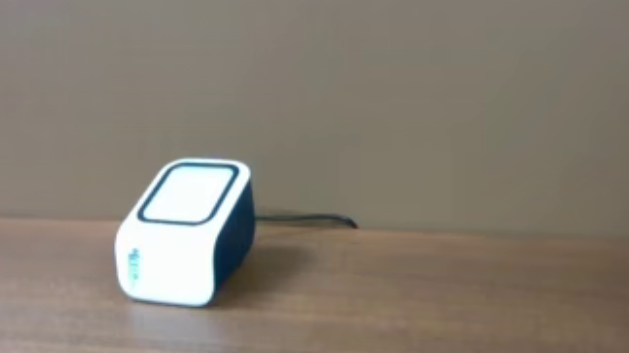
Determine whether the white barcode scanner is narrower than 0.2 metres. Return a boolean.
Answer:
true
